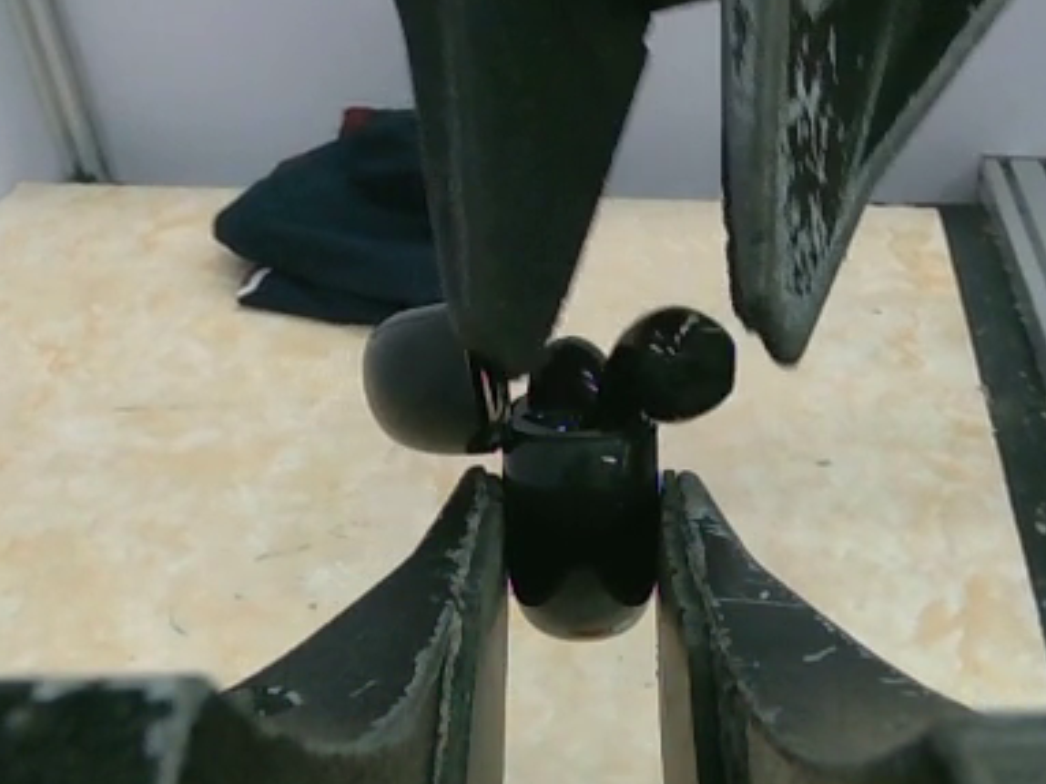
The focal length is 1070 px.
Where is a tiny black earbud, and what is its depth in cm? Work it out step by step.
Position in the image: (438, 402)
Opposite edges: (435, 307), (435, 452)
Span in the image = 452 - 307 = 145 px
Real span: about 1.9 cm
Distance = focal length * real span / span in the image = 1070 * 1.9 / 145 = 14.0 cm
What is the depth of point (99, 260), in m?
0.73
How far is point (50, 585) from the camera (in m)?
0.48
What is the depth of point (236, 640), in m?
0.45
